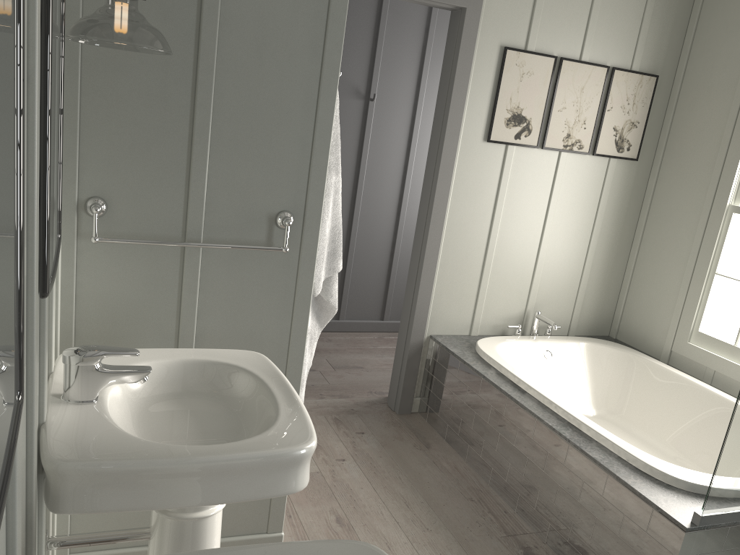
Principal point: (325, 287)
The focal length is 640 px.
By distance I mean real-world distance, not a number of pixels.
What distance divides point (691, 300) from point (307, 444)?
9.46ft

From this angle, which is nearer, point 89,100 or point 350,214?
point 89,100

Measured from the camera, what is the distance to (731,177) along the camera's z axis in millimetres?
3189

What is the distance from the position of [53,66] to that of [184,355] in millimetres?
806

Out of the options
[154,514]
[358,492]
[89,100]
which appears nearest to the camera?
[154,514]

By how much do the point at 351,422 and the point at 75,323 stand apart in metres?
1.87

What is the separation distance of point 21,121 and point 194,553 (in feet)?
2.13

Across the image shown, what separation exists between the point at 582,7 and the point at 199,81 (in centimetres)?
235

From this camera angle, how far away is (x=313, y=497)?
8.79 ft

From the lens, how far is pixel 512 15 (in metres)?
3.11

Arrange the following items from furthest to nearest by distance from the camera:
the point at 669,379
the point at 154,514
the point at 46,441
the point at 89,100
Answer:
the point at 669,379 → the point at 89,100 → the point at 154,514 → the point at 46,441

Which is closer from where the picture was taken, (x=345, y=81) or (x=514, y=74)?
(x=514, y=74)

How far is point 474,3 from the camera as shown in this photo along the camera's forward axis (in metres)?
3.01

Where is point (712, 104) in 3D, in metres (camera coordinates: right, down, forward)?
(2.01, -0.95, 3.32)

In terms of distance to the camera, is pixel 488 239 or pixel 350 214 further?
pixel 350 214

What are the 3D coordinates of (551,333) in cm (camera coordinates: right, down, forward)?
(134, 27, 377)

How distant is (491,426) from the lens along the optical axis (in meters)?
2.95

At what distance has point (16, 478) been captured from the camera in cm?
77

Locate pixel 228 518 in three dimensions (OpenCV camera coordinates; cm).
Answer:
(-33, 80, 221)

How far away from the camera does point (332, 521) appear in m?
2.54

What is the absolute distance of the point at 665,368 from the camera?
3343 millimetres

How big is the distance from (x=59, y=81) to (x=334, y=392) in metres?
2.70

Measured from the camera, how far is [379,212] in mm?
4623
